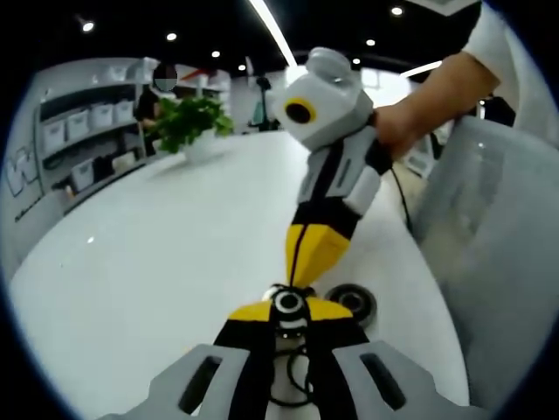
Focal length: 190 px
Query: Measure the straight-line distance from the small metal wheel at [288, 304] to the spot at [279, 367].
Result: about 48 mm
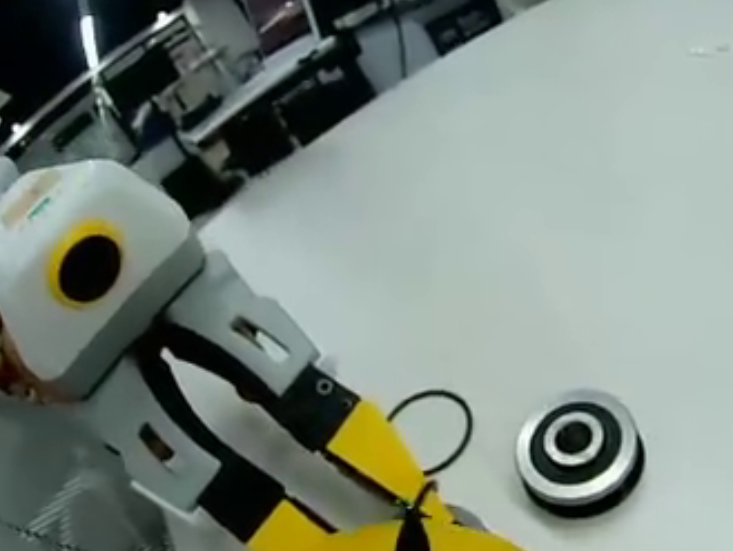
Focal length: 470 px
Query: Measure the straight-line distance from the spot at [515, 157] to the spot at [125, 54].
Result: about 5178 mm
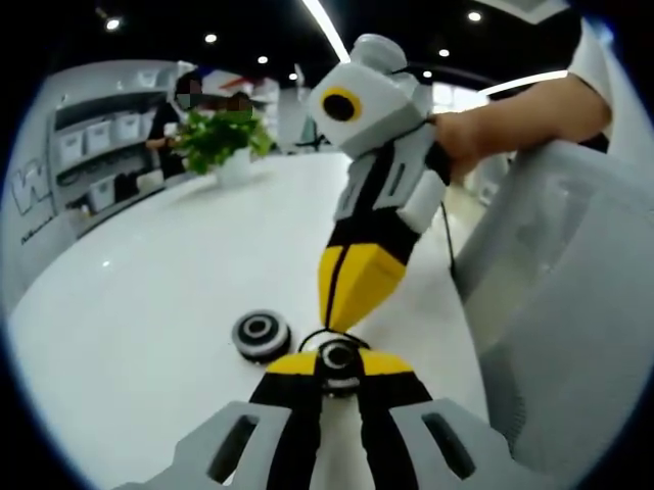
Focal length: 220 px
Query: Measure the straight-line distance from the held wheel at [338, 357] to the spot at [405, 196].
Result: about 102 mm
